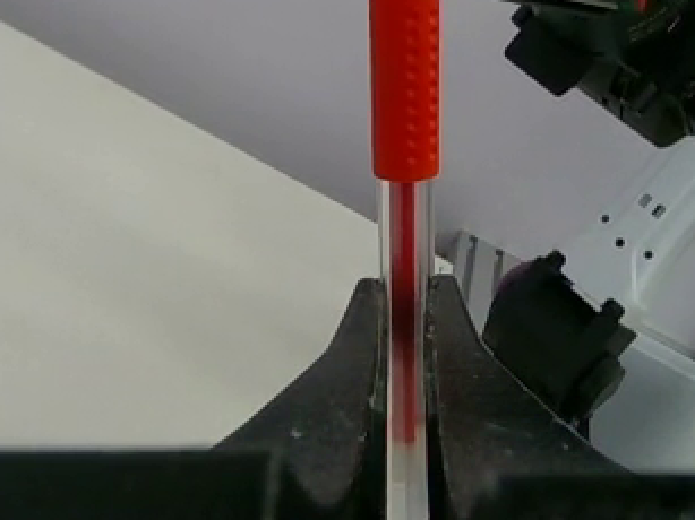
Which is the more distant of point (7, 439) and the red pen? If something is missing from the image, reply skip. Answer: Point (7, 439).
